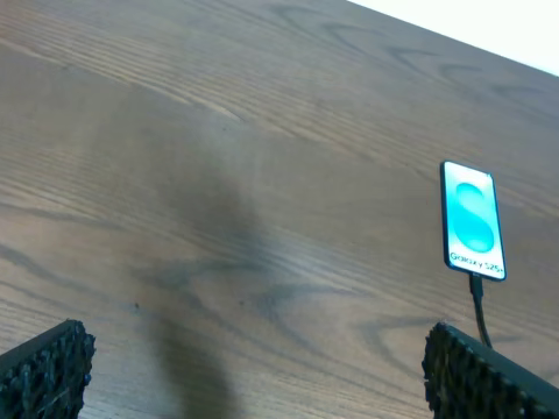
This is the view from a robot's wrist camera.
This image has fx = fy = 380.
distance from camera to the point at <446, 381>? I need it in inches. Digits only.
3.4
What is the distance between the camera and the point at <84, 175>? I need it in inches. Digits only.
14.8
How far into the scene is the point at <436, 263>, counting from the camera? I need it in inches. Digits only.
17.4
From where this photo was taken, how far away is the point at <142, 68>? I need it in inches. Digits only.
18.3
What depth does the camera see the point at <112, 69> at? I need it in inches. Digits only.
17.8
